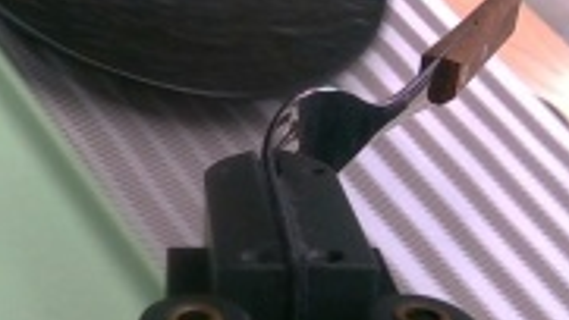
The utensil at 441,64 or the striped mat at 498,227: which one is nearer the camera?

The utensil.

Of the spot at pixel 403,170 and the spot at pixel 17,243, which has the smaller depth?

The spot at pixel 17,243.

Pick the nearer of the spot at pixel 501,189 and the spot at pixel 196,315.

The spot at pixel 196,315.

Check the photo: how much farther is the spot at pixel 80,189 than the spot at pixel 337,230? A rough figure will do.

12cm.

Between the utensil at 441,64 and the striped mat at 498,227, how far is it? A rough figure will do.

13cm.

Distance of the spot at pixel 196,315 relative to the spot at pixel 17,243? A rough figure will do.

14cm.

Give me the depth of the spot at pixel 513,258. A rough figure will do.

29cm.

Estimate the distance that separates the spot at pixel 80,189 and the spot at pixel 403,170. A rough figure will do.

14cm.

